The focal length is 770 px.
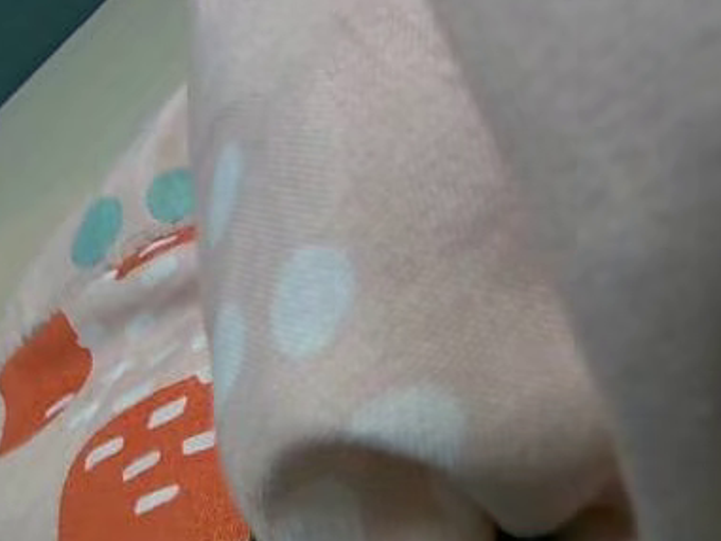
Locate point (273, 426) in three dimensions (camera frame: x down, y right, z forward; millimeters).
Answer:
(12, -7, 61)

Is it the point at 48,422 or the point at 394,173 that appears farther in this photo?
the point at 48,422

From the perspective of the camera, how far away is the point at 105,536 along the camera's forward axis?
0.388 ft

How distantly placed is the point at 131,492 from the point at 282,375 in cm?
6.8

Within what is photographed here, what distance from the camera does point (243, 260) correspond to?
0.067m

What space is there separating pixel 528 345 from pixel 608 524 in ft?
0.060

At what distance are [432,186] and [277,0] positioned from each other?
0.024 m

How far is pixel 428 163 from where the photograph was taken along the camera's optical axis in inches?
2.45

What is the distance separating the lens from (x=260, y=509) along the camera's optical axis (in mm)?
62

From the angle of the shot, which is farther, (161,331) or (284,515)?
(161,331)

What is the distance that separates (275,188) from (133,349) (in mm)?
92

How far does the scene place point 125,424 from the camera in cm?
13.0

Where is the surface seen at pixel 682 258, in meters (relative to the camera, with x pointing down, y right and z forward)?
(-0.001, 0.024, 0.057)

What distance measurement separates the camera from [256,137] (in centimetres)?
6.7

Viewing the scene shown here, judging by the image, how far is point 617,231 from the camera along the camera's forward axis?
0.189 feet

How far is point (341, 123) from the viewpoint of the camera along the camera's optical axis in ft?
0.208

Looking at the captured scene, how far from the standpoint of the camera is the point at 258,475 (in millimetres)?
61

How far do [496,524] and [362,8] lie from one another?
46 mm

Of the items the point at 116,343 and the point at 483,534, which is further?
the point at 116,343

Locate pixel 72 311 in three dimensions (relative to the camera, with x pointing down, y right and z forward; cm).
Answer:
(0.9, -6.2, 16.5)

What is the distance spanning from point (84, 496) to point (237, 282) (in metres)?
0.079
